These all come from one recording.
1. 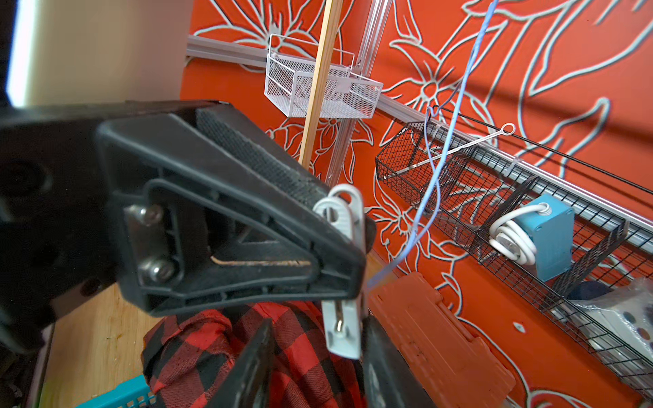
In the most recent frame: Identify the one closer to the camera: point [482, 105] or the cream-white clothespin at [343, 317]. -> The cream-white clothespin at [343, 317].
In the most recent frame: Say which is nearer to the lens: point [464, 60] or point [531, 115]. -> Point [531, 115].
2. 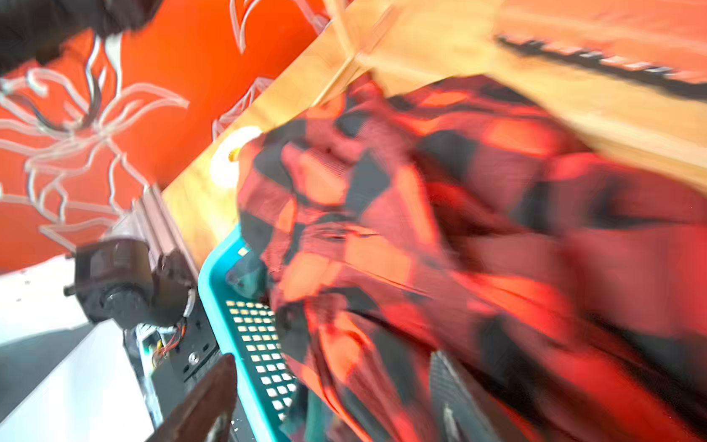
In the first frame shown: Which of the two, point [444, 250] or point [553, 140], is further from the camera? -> Point [444, 250].
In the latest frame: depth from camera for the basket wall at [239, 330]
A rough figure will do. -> About 11 inches.
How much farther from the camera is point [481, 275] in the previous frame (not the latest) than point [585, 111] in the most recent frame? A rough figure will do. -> 6 inches.
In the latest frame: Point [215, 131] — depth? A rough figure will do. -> About 25 inches.
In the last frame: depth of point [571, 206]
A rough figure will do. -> About 6 inches.
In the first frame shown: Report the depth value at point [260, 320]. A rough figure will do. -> About 13 inches.
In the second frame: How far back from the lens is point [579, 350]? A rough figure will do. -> About 4 inches.
